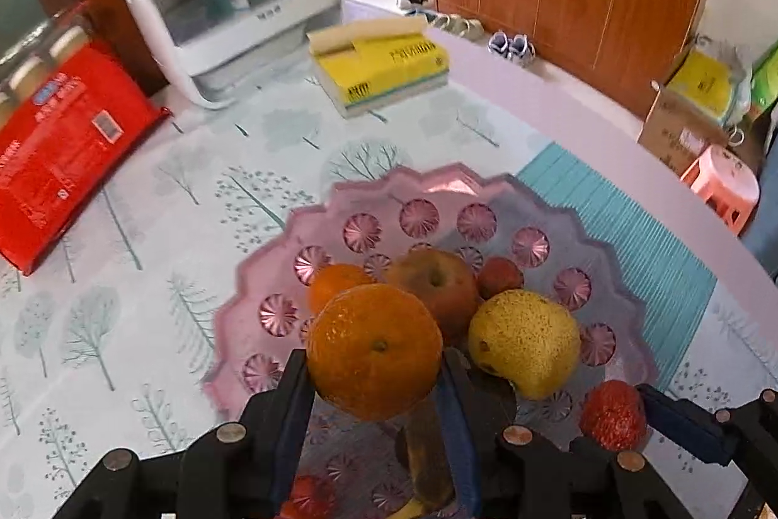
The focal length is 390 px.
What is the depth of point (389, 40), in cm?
38.6
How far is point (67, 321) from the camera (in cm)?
32.8
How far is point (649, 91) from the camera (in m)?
1.224
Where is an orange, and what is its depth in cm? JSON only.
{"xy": [375, 344], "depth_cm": 9.6}
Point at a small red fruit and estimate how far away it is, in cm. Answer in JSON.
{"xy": [613, 418], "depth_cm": 11.9}
